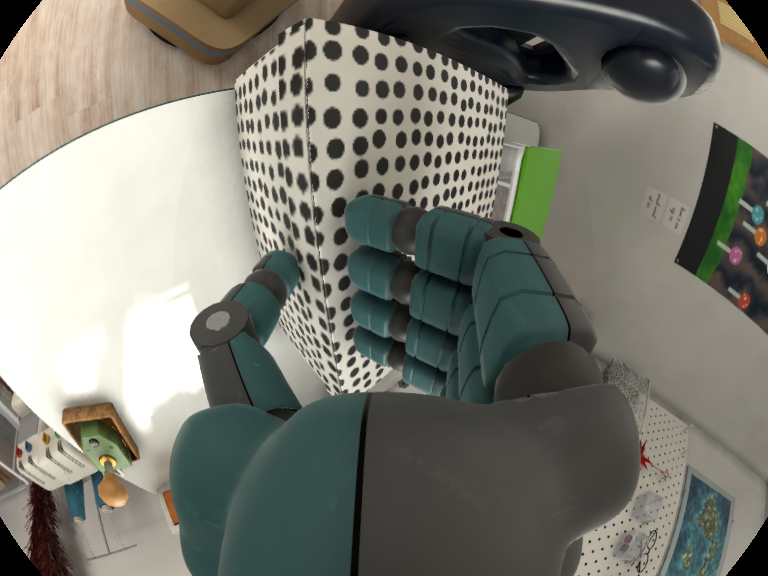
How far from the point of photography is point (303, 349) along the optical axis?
267 mm

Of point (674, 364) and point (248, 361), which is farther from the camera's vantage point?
point (674, 364)

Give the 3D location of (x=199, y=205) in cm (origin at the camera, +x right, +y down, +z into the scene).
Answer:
(-16.4, -7.3, 19.3)

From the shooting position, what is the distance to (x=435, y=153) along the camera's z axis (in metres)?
0.179

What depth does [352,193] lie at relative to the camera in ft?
0.459

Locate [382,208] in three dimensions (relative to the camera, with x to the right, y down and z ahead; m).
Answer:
(-0.001, -0.035, 0.115)

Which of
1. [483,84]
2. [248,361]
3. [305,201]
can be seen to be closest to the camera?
[248,361]

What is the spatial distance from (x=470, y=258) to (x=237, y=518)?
0.325ft

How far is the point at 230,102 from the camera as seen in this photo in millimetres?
165

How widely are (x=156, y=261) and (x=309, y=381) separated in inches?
11.86

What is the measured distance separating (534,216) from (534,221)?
16 millimetres

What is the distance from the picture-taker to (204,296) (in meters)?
0.233

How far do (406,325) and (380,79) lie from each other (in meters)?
0.136

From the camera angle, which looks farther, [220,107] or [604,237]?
[604,237]

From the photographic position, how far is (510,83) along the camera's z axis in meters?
0.386

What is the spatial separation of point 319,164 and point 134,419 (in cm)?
37.0

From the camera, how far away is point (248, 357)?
0.092 meters

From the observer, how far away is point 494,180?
28.6 centimetres

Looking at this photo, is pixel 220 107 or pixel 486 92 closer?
pixel 220 107

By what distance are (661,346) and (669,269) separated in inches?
10.24

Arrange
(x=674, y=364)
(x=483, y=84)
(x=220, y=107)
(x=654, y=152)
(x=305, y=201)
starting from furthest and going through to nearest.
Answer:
1. (x=674, y=364)
2. (x=654, y=152)
3. (x=483, y=84)
4. (x=220, y=107)
5. (x=305, y=201)

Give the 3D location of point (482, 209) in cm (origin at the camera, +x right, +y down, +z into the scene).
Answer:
(11.5, -9.1, 29.0)

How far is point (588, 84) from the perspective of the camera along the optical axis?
0.267 m
